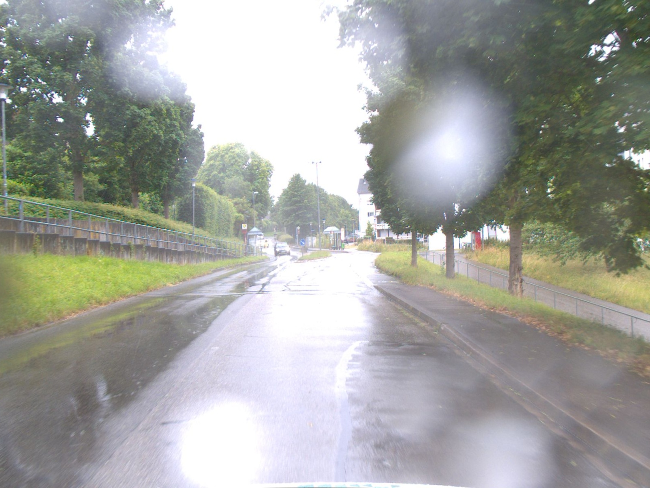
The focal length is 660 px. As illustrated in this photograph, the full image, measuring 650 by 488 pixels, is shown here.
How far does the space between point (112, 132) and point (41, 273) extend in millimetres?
14911

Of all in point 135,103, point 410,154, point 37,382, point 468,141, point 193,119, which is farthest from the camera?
point 193,119

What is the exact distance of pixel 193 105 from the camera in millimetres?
48102

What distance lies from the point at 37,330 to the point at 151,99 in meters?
19.1

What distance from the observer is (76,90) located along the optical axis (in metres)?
28.5

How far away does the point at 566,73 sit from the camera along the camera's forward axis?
848cm

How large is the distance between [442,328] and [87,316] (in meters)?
7.39

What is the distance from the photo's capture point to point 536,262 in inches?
1728

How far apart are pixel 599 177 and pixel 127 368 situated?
7134mm

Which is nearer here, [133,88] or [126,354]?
[126,354]

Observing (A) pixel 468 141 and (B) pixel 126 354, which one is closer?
(B) pixel 126 354

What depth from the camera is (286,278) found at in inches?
959

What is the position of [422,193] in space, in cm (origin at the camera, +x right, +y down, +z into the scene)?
(380, -187, 2556)

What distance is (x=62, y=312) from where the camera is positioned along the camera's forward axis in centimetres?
1307

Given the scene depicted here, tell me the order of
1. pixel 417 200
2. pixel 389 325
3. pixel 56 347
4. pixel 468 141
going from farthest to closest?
1. pixel 417 200
2. pixel 56 347
3. pixel 389 325
4. pixel 468 141

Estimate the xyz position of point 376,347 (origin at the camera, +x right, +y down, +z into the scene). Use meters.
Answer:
(0.71, 1.37, 9.09)

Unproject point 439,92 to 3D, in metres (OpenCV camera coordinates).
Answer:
(1.78, -2.24, 10.25)

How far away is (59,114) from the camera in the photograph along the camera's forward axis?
2739 cm

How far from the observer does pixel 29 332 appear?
36.5 feet

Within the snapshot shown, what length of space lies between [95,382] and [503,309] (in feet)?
26.8

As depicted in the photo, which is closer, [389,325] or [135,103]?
[389,325]

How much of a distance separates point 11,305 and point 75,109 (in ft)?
63.9

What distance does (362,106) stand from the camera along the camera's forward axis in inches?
1006
